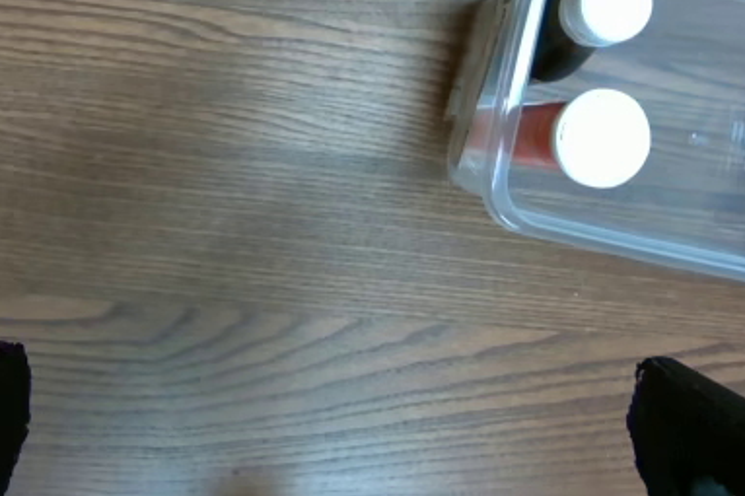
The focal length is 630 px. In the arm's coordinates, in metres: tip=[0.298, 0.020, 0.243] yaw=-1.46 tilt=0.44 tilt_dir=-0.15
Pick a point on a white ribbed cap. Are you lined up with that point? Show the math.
White ribbed cap: pixel (607, 0)
Where the gripper would land: (269, 202)
Error right in the image ~ 0.124 m
Error up in the image ~ 0.089 m
Image right, in the arm's axes = (cos(yaw), sin(yaw)) = (cos(-1.46), sin(-1.46)) = (0.111, -0.994)
Image up, in the arm's axes = (-sin(yaw), cos(yaw)) = (0.994, 0.111)
Move = error right * image right + error up * image up = 0.124 * (0.111, -0.994) + 0.089 * (0.994, 0.111) = (0.102, -0.113) m
New position = tip + move = (0.298, 0.020) + (0.102, -0.113) = (0.400, -0.093) m
Length of the move = sqrt(0.102**2 + (-0.113)**2) = 0.152 m
Lined up (within 0.02 m)? 0.152 >= 0.02, so no
